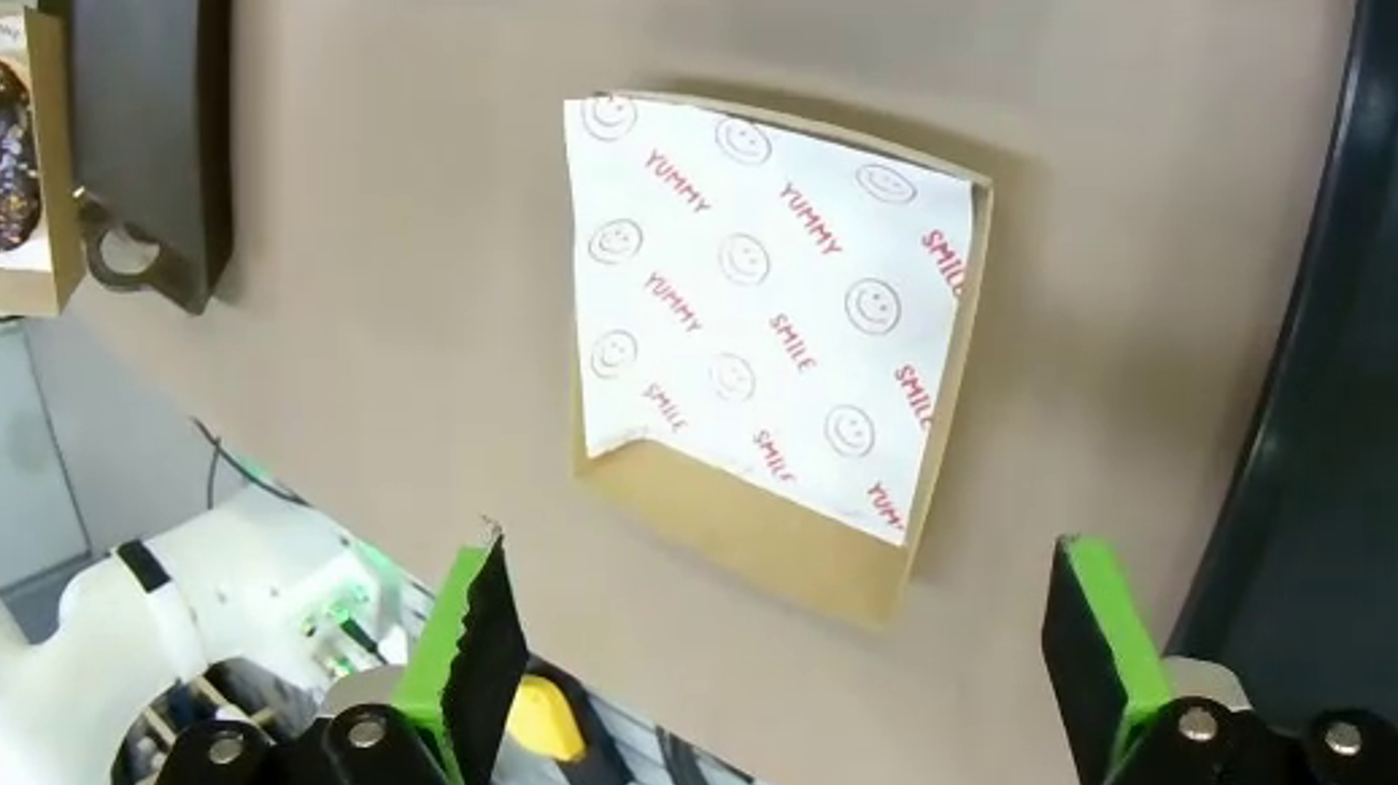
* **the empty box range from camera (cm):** 32
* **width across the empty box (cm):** 13
